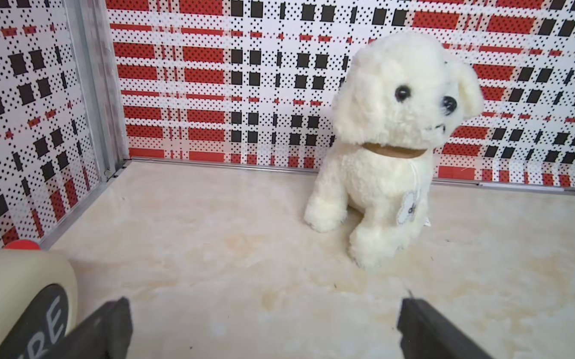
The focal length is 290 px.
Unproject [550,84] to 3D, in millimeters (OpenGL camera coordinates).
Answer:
(439, 153, -514)

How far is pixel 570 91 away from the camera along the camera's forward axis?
0.521 metres

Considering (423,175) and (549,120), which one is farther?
(549,120)

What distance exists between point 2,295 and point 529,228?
1.858 feet

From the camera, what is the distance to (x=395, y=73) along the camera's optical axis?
10.37 inches

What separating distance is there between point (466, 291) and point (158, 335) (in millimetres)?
305

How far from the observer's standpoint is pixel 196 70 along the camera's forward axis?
1.530ft

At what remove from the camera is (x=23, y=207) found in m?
0.345

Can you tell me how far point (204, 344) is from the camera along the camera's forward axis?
0.812 ft

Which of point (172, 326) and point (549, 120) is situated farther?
point (549, 120)

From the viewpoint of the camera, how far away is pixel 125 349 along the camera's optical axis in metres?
0.097

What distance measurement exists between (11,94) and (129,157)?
23.0cm

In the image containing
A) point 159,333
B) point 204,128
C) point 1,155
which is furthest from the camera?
point 204,128

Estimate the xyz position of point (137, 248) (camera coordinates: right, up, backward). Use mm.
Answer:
(-171, -72, -322)

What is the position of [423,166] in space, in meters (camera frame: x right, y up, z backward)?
(0.141, 0.015, -0.319)

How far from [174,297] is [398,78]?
0.282m

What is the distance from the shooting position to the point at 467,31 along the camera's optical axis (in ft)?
1.518

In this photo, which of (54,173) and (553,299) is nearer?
(553,299)

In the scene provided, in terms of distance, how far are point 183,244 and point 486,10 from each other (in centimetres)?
53.8

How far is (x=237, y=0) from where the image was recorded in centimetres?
41.6

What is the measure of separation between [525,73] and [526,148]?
0.140 meters

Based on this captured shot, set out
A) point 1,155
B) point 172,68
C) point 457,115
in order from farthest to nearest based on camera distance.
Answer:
point 172,68
point 1,155
point 457,115

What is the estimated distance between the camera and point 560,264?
38.0 cm
